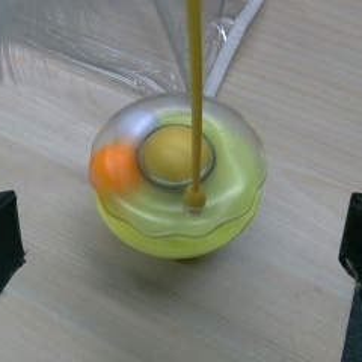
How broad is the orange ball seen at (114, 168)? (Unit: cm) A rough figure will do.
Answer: Approximately 2 centimeters
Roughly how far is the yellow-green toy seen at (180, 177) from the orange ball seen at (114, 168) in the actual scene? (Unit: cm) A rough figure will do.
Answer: Approximately 3 centimeters
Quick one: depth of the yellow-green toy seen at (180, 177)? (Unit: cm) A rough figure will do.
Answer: Approximately 15 centimeters
